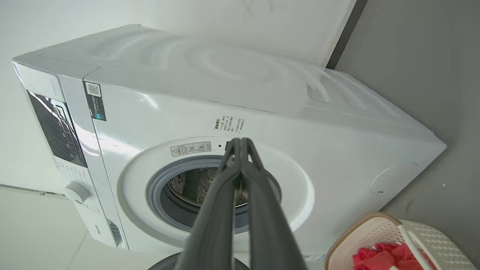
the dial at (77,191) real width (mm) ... 55
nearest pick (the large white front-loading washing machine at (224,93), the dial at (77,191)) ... large white front-loading washing machine
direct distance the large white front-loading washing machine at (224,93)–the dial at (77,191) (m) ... 0.411
